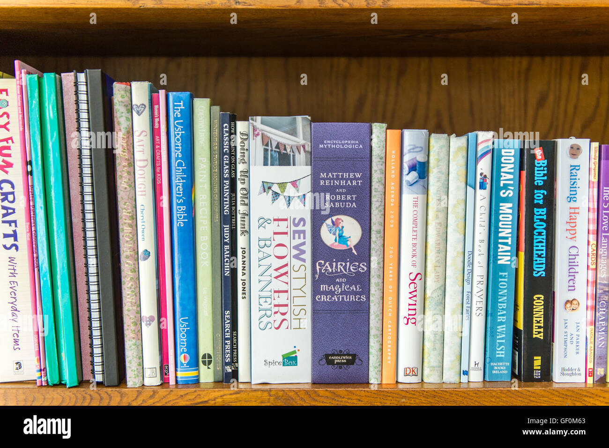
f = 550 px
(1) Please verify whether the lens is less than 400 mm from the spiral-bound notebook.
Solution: No.
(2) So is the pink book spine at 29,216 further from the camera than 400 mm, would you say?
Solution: Yes.
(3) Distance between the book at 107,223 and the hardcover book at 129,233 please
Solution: 23 mm.
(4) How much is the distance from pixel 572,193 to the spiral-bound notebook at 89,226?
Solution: 464 mm.
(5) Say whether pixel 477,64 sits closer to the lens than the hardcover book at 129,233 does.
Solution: No.
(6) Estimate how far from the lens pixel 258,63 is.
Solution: 659 mm.
